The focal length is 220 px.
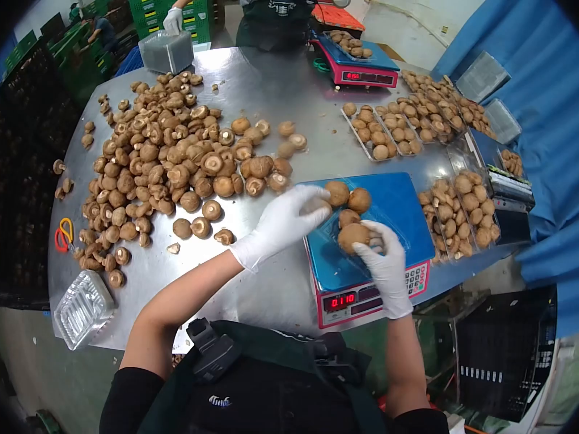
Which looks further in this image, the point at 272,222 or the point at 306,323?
the point at 306,323

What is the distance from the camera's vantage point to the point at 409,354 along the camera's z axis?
281 mm

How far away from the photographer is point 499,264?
0.838 metres

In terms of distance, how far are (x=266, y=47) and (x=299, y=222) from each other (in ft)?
2.579

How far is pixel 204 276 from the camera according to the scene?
11.24 inches

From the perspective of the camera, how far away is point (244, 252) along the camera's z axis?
0.297 m

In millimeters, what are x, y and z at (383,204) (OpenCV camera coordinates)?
(203, -28, 448)

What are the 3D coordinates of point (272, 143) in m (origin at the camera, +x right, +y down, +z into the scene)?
(-0.048, -0.208, 0.602)

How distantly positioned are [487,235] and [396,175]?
0.303 metres

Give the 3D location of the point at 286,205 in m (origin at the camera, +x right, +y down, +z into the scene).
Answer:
(-0.004, -0.016, 0.318)

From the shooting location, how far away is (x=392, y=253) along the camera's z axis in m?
0.318

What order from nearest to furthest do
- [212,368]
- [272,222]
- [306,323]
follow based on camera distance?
1. [212,368]
2. [272,222]
3. [306,323]

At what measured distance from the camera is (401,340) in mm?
298

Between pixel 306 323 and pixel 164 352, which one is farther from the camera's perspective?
pixel 306 323

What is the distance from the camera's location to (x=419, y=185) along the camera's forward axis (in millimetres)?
592

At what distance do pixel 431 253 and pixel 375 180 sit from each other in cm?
21.8

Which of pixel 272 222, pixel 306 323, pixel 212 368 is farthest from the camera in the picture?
pixel 306 323

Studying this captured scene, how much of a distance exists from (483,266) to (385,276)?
22.61 inches

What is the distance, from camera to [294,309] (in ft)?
1.542

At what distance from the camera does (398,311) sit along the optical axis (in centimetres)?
30.2

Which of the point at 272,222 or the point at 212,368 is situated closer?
the point at 212,368

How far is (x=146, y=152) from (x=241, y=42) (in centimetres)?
66.6

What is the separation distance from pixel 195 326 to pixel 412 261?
1.412 ft
